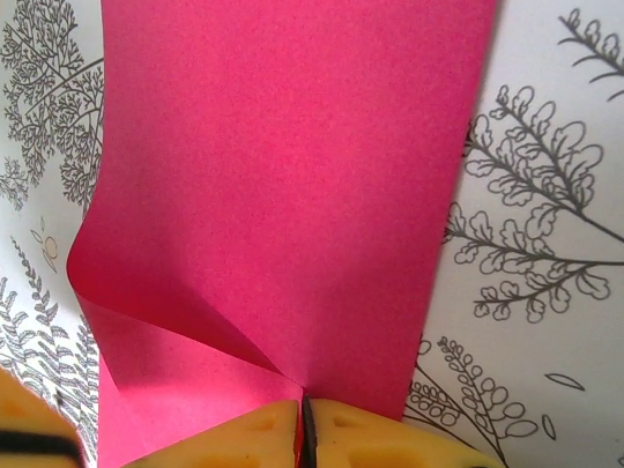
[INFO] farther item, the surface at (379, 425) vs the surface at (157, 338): The surface at (157, 338).
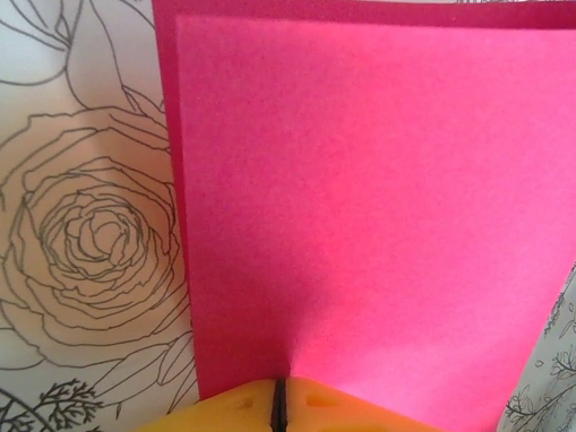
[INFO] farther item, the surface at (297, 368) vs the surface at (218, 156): The surface at (297, 368).
